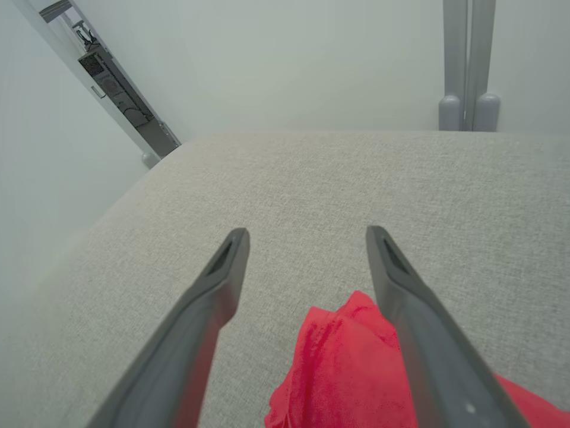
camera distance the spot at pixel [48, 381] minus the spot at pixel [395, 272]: 21.9 cm.
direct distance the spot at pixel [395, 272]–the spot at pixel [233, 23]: 77.1 cm.
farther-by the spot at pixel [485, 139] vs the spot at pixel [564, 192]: 7.9 cm.
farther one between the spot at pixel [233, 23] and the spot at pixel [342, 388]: The spot at pixel [233, 23].
